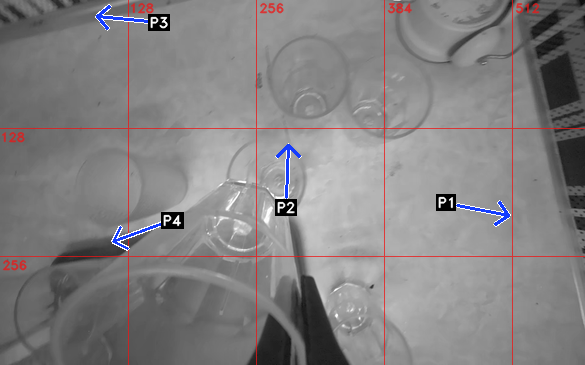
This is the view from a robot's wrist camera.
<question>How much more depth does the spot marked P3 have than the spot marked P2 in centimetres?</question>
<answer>About 4.9 centimeters further away.</answer>
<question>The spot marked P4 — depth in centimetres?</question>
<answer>Maybe 31.8 centimeters.</answer>
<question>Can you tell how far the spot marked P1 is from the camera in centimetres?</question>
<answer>Looks like 27.7 centimeters.</answer>
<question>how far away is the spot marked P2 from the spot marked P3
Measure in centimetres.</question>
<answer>Close to 40.2 centimeters.</answer>
